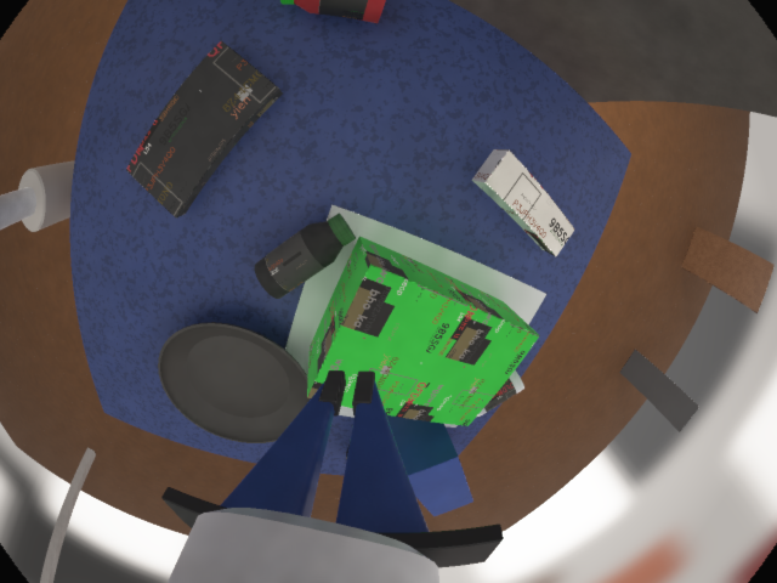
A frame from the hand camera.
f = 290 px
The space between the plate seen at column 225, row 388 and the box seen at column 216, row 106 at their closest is 118 millimeters.
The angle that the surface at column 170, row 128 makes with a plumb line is 90°.
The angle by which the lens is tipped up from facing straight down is 28°.
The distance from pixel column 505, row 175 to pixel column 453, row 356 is 195 millimeters.
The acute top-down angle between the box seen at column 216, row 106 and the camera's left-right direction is 43°.
